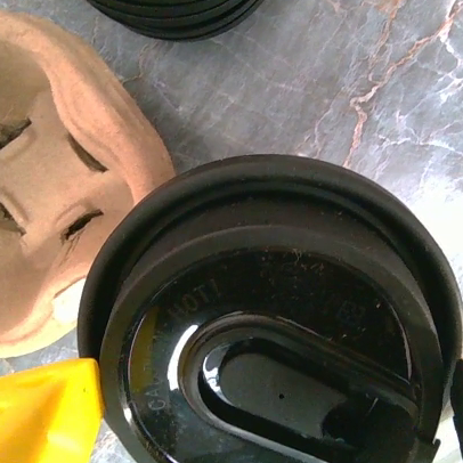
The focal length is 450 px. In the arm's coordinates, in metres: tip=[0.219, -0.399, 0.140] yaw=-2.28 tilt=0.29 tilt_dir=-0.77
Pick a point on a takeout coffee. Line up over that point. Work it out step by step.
Takeout coffee: at (269, 331)
Where the gripper would land: (269, 378)
Error right in the picture: about 0.000 m
Error up in the picture: about 0.012 m
Picture right, in the arm's axes = (cos(yaw), sin(yaw)) = (cos(-2.28), sin(-2.28)) = (-0.651, -0.759)
Picture up, in the arm's axes = (-sin(yaw), cos(yaw)) = (0.759, -0.651)
Move = error right * picture right + error up * picture up = 0.000 * (-0.651, -0.759) + 0.012 * (0.759, -0.651) = (0.009, -0.008) m
New position = tip + move = (0.219, -0.399) + (0.009, -0.008) = (0.228, -0.407) m
Distance to move = sqrt(0.009^2 + (-0.008)^2) = 0.012 m
Already lined up (within 0.02 m)? 0.012 < 0.02, so yes
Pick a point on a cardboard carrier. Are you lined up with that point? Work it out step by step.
Cardboard carrier: at (8, 170)
Where the gripper would land: (269, 378)
Error right in the picture: about -0.108 m
Error up in the picture: about 0.040 m
Picture right, in the arm's axes = (cos(yaw), sin(yaw)) = (cos(-2.28), sin(-2.28)) = (-0.651, -0.759)
Picture up, in the arm's axes = (-sin(yaw), cos(yaw)) = (0.759, -0.651)
Move = error right * picture right + error up * picture up = -0.108 * (-0.651, -0.759) + 0.040 * (0.759, -0.651) = (0.101, 0.056) m
New position = tip + move = (0.219, -0.399) + (0.101, 0.056) = (0.320, -0.343) m
Distance to move = sqrt(0.101^2 + 0.056^2) = 0.115 m
Lined up (within 0.02 m)? 0.115 >= 0.02, so no
